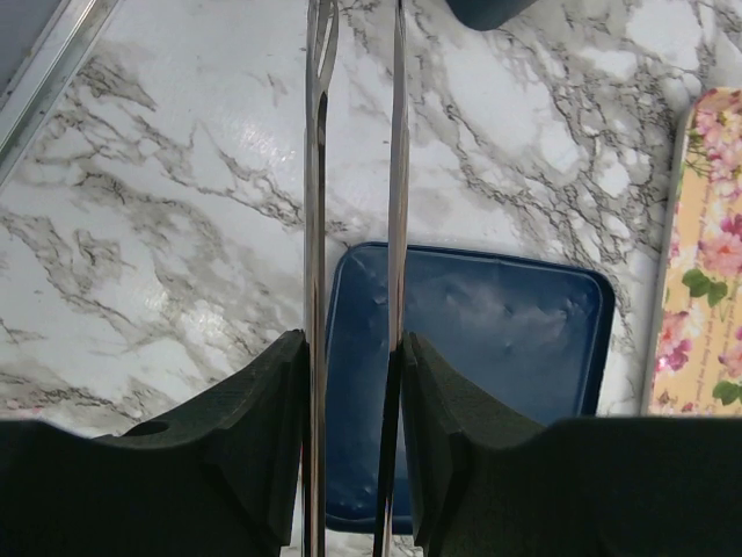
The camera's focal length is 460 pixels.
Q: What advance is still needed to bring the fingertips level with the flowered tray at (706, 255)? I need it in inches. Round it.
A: 5
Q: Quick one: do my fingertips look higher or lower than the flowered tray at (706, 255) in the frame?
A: lower
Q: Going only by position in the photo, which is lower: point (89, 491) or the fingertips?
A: point (89, 491)
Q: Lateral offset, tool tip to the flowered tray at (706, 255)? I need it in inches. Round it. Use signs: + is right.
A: +9
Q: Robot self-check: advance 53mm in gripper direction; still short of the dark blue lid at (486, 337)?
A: yes
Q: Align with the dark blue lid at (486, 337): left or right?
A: right
